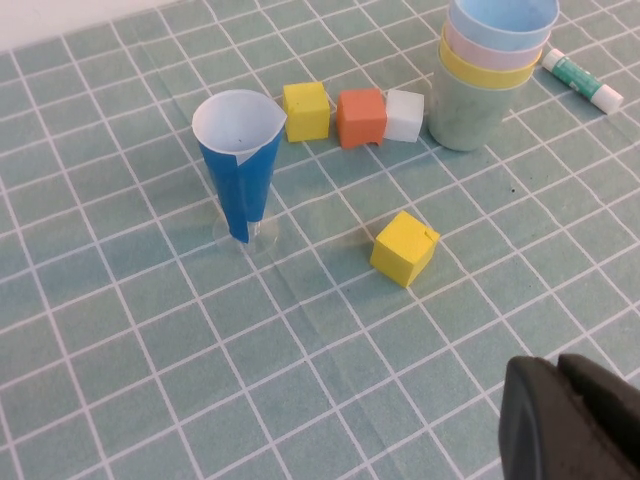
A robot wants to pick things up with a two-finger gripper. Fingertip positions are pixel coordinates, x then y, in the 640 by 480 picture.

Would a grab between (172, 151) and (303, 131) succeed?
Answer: Yes

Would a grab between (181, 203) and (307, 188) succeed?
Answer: No

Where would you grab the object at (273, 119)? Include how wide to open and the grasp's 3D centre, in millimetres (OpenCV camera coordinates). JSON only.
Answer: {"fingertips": [[180, 154], [301, 147]], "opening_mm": 79, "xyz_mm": [-52, -62, 397]}

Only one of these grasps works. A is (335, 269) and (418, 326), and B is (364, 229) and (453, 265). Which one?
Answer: B

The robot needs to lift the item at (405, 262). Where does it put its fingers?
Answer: [[372, 237], [431, 280]]

